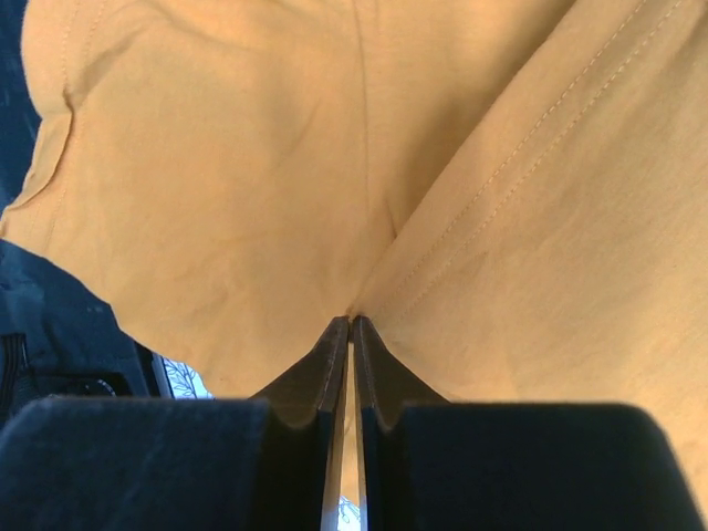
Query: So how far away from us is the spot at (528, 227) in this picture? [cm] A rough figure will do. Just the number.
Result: 15
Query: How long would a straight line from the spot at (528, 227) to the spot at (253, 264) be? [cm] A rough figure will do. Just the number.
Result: 10
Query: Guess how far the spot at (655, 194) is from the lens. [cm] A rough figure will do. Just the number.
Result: 14
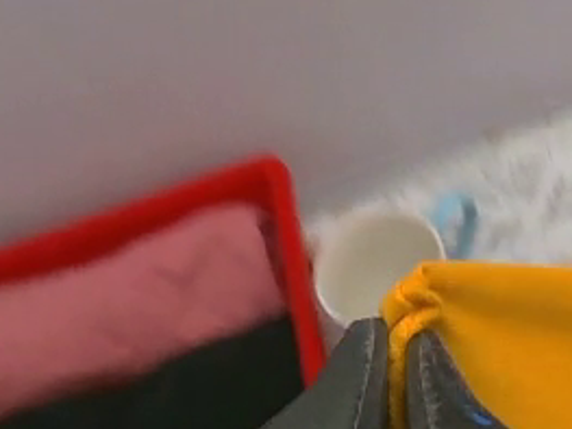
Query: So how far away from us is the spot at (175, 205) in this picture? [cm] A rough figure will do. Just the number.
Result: 64
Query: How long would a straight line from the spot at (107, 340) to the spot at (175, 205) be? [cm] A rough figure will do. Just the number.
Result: 11
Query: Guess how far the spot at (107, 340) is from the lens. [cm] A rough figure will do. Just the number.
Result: 63
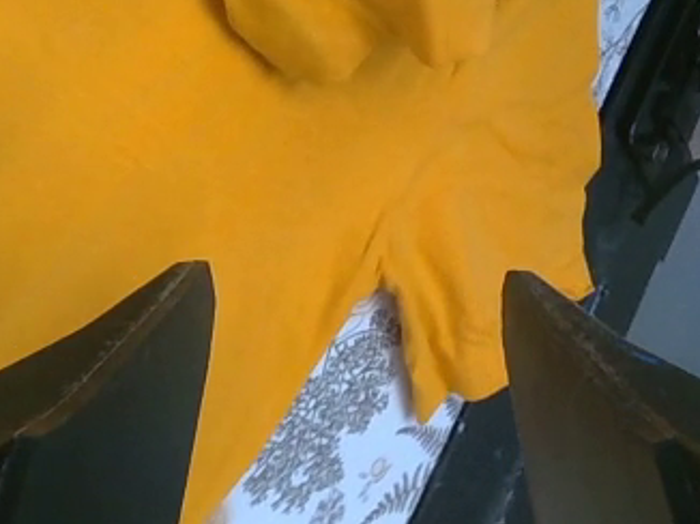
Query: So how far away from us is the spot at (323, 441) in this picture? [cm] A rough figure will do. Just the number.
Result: 32
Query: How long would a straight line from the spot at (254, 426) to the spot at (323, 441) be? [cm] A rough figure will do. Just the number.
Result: 4
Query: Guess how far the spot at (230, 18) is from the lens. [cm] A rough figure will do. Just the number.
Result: 23
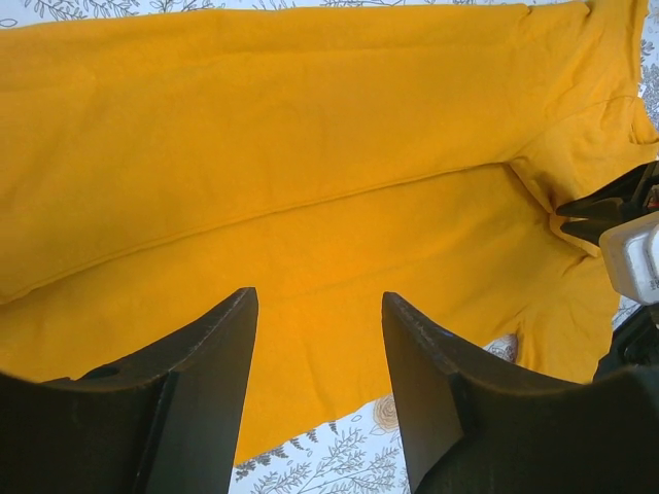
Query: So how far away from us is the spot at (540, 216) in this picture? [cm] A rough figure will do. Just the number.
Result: 39
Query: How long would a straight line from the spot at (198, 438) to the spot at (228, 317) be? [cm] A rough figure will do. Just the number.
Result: 3
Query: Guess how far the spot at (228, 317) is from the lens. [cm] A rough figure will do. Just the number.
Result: 11
